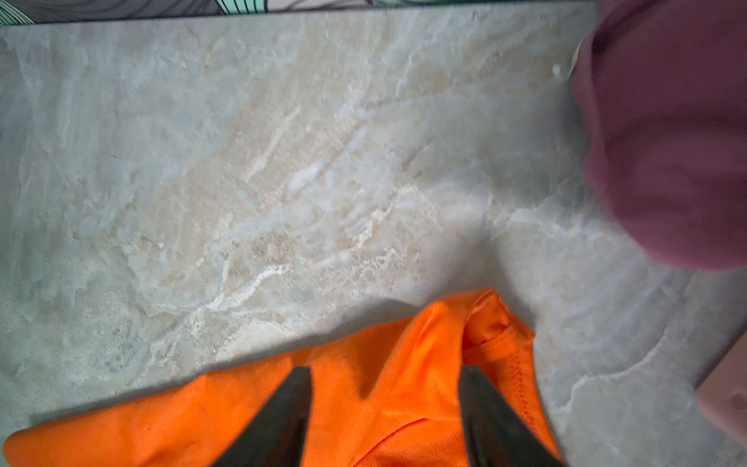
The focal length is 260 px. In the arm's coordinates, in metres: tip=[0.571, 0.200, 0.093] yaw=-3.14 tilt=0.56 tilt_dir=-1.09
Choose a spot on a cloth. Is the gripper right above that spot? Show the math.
Cloth: pixel (385, 375)
Spot straight below the gripper: (416, 313)
Gap right in the image ~ -0.013 m
Gap up in the image ~ -0.028 m
Image right, in the arm's axes = (cos(yaw), sin(yaw)) = (cos(-3.14), sin(-3.14)) = (-1.000, -0.002)
Image up, in the arm's axes = (-sin(yaw), cos(yaw)) = (0.002, -1.000)
Move = gap right * image right + gap up * image up = -0.013 * (-1.000, -0.002) + (-0.028) * (0.002, -1.000) = (0.013, 0.028) m
Target = tip + move = (0.571, 0.200) + (0.013, 0.028) = (0.584, 0.228) m
Length of the move = sqrt(0.013**2 + 0.028**2) = 0.031 m
Lined up (within 0.02 m)? 0.031 >= 0.02, so no
